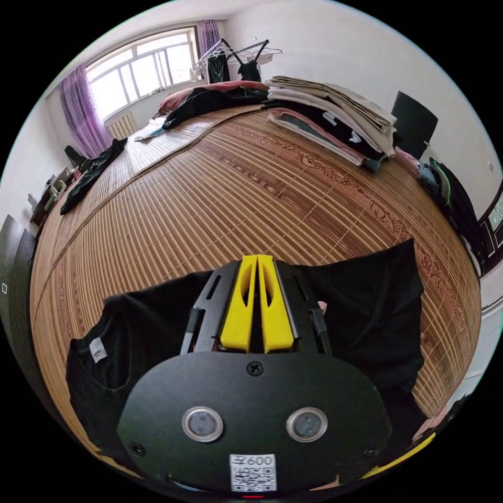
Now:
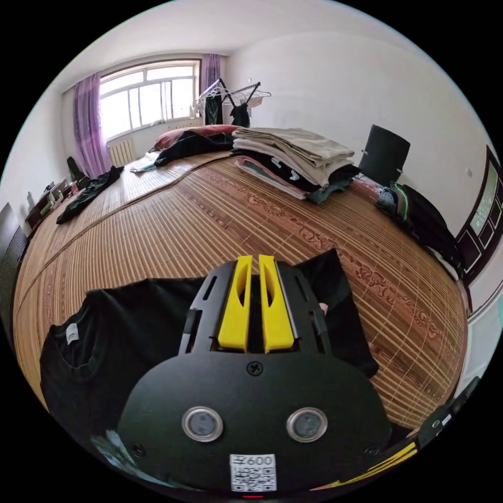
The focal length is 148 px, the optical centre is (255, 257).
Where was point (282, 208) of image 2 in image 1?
[344, 175]
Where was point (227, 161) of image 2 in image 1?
[256, 115]
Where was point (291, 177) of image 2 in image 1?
[350, 138]
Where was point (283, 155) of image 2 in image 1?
[340, 112]
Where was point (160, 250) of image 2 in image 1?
[195, 230]
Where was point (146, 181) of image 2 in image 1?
[157, 146]
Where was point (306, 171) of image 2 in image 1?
[369, 135]
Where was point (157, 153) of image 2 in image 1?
[163, 117]
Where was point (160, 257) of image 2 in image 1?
[197, 240]
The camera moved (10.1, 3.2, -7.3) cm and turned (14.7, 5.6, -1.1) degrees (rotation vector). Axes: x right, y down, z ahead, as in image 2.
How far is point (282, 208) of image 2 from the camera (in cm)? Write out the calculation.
Same point in image 1: (344, 175)
Lens distortion: too large to triangulate
Depth ≈ 39.9 cm
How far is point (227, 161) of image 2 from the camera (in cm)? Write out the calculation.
Same point in image 1: (256, 115)
Lens distortion: too large to triangulate
Depth ≈ 61.1 cm
